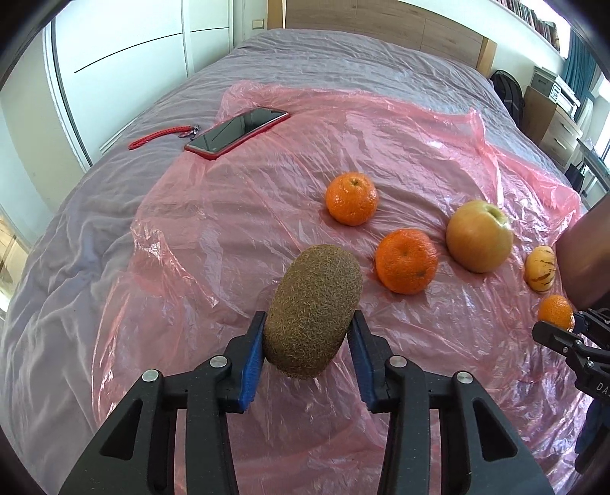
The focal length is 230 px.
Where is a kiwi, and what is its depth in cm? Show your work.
Location: (313, 310)
Opposite edges: (274, 295), (348, 325)
Apparent size = √((348 − 274)² + (325 − 295)²) = 80 px
True size ≈ 3.8 cm
Distance from the camera = focal length × true size / apparent size = 230 × 3.8 / 80 = 10.9 cm
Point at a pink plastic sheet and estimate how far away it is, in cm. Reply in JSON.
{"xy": [236, 229], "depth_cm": 17.2}
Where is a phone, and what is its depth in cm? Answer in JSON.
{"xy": [236, 132], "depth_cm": 28.3}
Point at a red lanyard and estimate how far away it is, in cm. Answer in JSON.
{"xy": [147, 138], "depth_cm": 27.2}
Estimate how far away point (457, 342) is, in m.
0.14
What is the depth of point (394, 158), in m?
0.23
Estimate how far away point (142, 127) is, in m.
0.30
